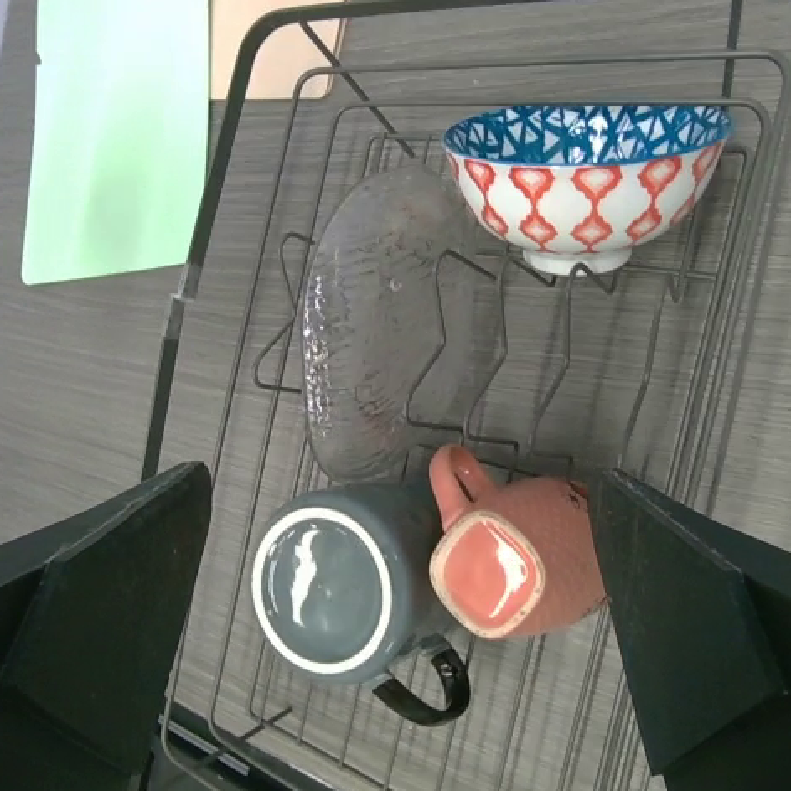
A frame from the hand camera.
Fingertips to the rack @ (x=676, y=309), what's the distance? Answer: 230 mm.
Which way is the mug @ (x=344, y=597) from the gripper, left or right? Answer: Left.
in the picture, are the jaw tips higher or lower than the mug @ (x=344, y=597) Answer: Higher.
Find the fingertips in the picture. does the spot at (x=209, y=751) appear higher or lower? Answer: Lower.
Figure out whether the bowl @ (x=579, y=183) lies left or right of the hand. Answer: Right.
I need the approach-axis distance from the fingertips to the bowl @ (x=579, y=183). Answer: 126 mm.
